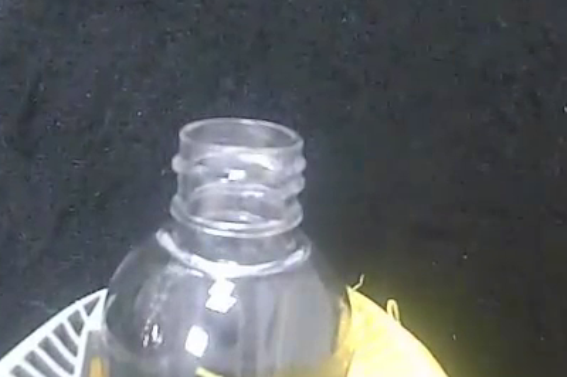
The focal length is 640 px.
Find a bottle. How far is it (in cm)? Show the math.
Position in the image: (226, 294)
Opposite edges: (102, 342), (342, 342)
Size in the image = 342 - 102 = 240 px
Physical size: about 4.0 cm
Distance from the camera = focal length * physical size / size in the image = 640 * 4.0 / 240 = 10.7 cm
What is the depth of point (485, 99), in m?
0.196
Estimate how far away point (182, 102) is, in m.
0.188
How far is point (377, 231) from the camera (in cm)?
18.3
